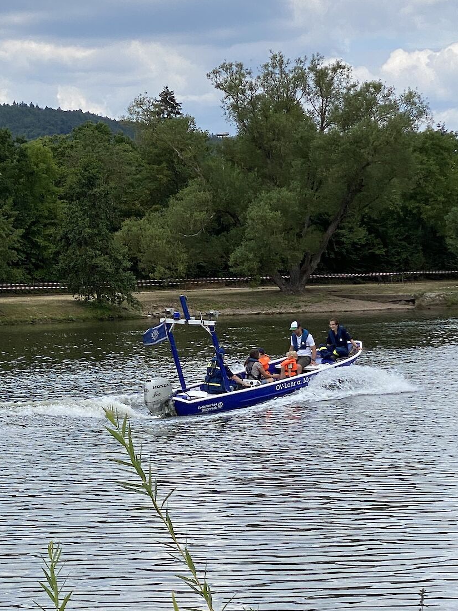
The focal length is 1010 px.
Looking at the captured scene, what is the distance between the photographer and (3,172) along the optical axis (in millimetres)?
72004

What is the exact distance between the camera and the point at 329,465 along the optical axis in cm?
1910

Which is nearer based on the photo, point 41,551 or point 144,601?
point 144,601

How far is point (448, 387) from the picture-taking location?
30.0 meters

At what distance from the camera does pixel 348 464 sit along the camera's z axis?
62.6ft

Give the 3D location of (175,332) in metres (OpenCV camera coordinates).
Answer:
(-2.79, 1.42, 52.80)

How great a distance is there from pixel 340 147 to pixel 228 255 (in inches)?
439

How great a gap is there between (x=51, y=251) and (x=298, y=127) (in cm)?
1942

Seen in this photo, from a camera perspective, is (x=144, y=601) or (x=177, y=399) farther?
(x=177, y=399)

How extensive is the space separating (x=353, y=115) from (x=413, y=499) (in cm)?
5443

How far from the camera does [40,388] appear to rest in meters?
30.7

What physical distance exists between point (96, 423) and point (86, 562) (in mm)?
12067

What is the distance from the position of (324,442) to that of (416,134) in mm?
51444

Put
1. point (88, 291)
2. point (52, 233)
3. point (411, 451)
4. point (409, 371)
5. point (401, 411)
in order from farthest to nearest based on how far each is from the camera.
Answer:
point (52, 233) → point (88, 291) → point (409, 371) → point (401, 411) → point (411, 451)

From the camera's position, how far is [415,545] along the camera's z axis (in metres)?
13.1

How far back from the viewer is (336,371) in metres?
31.3

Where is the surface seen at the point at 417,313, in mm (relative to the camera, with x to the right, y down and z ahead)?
(11872, 509, 63398)

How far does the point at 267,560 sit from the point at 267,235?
53.6 m

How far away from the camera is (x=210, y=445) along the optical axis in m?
22.1

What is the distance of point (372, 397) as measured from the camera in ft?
95.2

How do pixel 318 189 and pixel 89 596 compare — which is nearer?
pixel 89 596

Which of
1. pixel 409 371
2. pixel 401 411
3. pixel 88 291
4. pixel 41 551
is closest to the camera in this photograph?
pixel 41 551

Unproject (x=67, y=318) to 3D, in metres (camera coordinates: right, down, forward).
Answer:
(-9.56, 0.77, 59.41)
